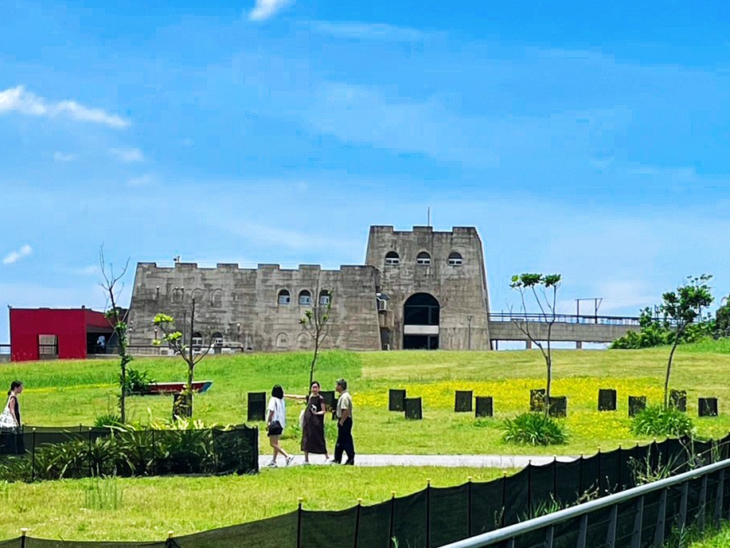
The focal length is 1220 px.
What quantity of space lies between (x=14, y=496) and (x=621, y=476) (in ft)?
37.3

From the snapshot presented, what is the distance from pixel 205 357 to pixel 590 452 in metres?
39.8

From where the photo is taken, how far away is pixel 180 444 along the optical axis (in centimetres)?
2476

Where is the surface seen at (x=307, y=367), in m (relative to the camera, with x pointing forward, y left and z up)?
(58.83, 2.68, -4.53)

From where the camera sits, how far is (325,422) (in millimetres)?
34841

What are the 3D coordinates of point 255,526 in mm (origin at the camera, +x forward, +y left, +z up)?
(8722, 774, -1809)

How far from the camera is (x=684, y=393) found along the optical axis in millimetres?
41744

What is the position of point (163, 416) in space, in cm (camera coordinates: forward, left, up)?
(3341, 541, -387)

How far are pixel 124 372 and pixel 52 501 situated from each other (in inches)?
307

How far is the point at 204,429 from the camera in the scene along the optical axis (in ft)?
82.5

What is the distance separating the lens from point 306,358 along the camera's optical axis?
63342mm

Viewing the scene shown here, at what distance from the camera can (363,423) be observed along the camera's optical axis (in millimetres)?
36815

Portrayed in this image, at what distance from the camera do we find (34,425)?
40.3m

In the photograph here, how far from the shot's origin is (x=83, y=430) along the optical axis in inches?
1033

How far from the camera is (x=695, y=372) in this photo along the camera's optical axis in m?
51.6
